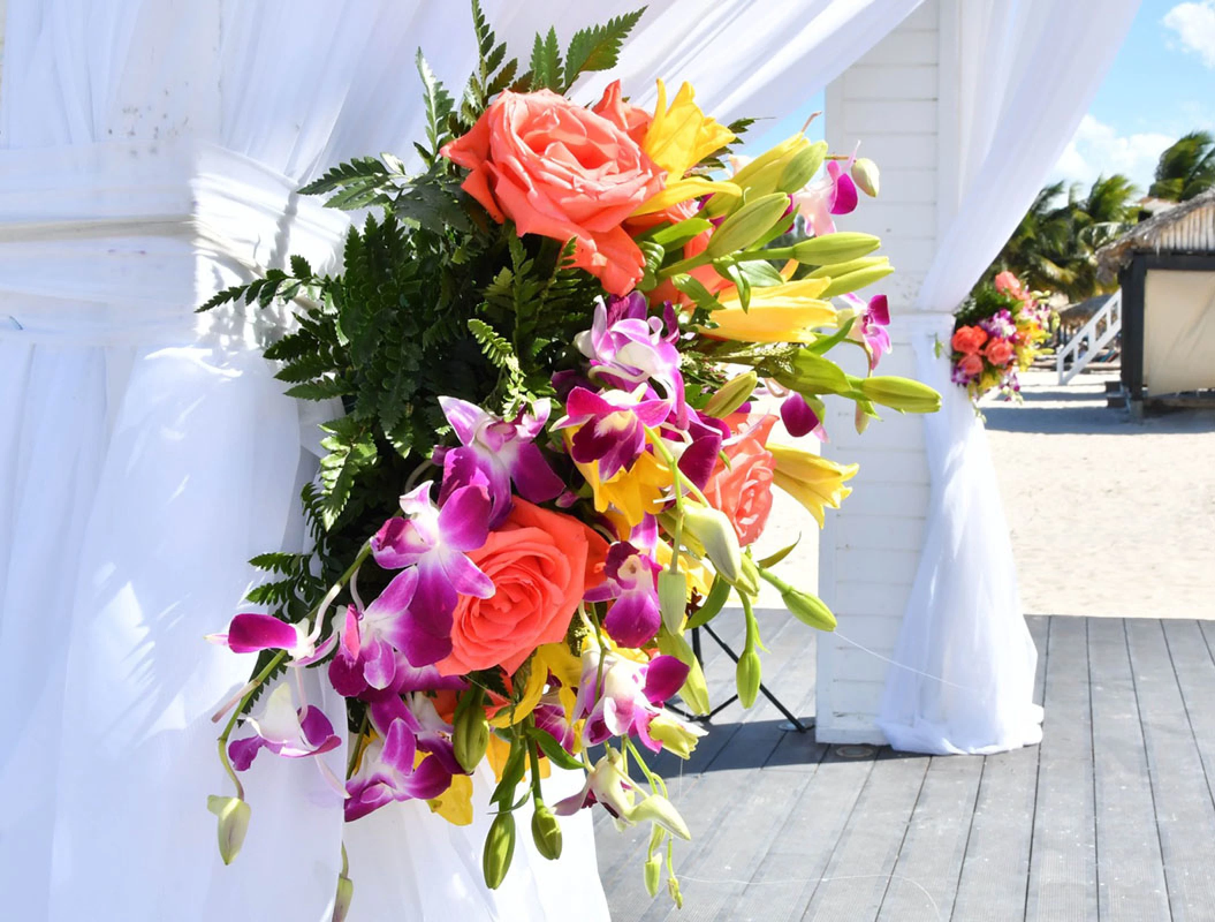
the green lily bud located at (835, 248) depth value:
1116 millimetres
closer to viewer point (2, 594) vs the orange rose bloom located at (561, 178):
The orange rose bloom located at (561, 178)
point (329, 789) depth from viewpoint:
1114 millimetres
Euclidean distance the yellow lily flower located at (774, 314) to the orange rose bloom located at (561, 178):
163 millimetres
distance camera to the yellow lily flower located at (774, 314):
1106 millimetres
